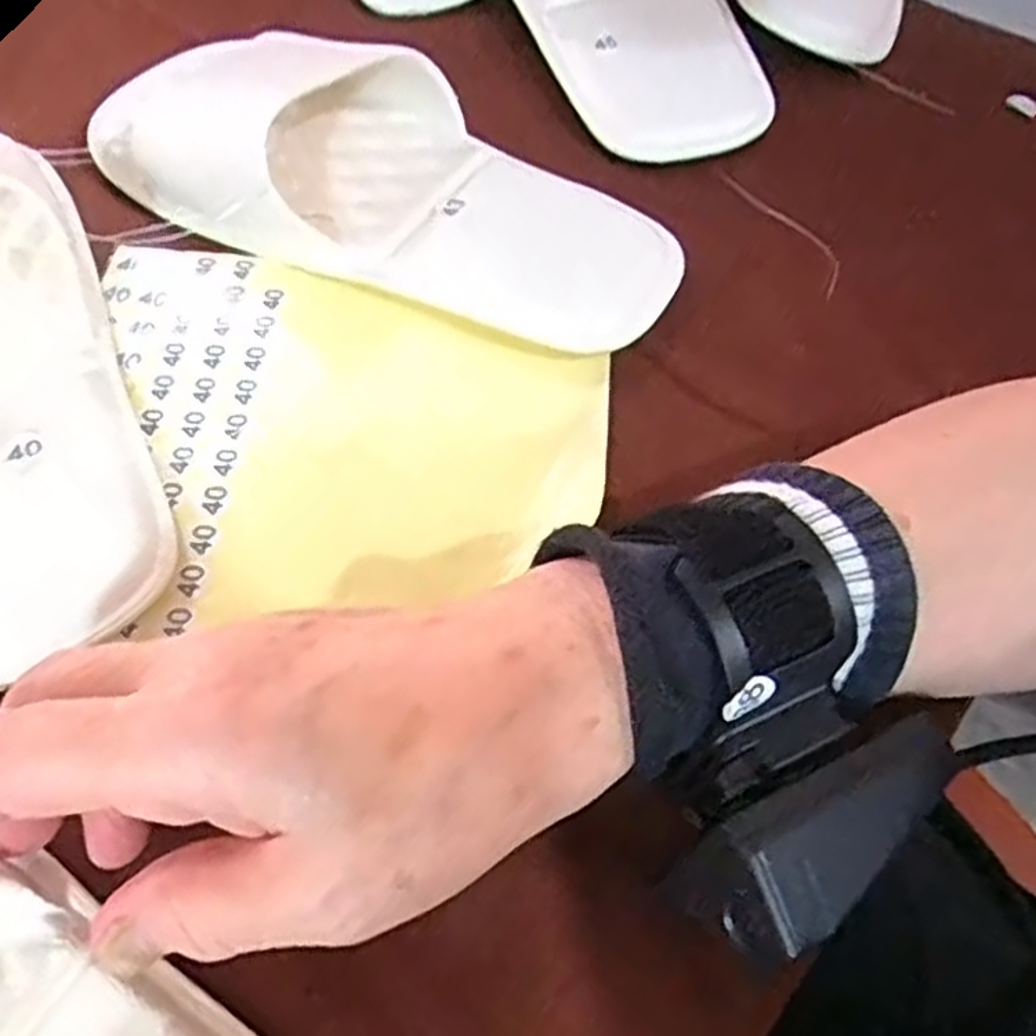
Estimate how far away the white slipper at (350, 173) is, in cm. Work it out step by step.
Edge pixels: (109, 94), (684, 275)
Actual span parallel to the image plane ≈ 22.1 cm
Apparent span = √((684 - 109)² + (275 - 94)²) = 603 px
Focal length ≈ 900 px
Depth = focal length × actual span / apparent span = 900 × 22.1 / 603 = 33.0 cm
